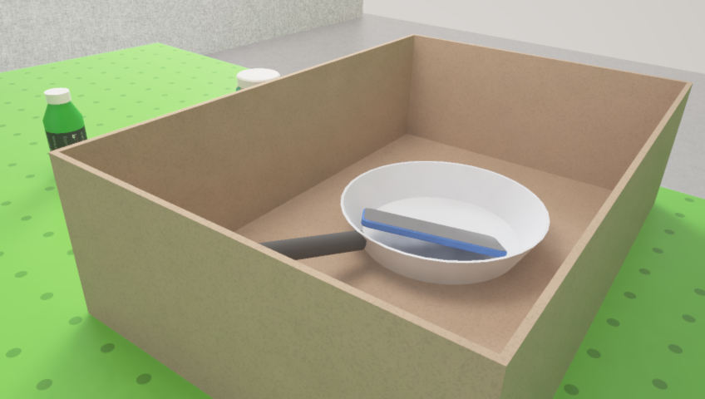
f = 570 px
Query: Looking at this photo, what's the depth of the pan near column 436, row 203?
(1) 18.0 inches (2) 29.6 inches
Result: (2) 29.6 inches
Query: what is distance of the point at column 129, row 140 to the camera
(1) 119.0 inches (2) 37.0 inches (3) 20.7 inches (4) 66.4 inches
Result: (3) 20.7 inches
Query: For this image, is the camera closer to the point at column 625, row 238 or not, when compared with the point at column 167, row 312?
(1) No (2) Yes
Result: (1) No
